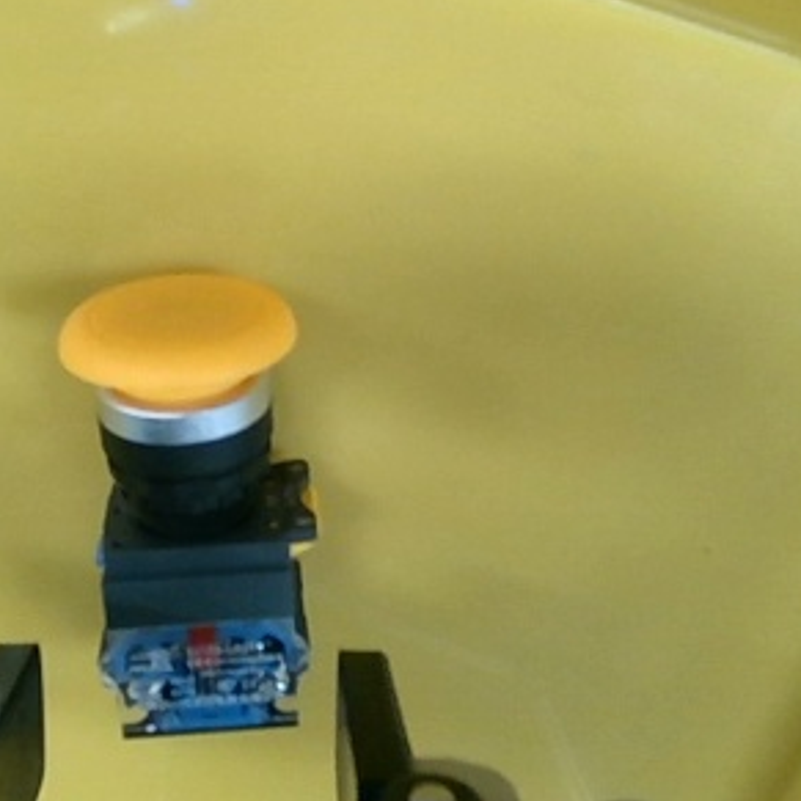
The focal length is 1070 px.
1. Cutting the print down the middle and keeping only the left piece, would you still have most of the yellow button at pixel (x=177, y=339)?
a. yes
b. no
a
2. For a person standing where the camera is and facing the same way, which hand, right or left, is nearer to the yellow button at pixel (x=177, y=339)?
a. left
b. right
a
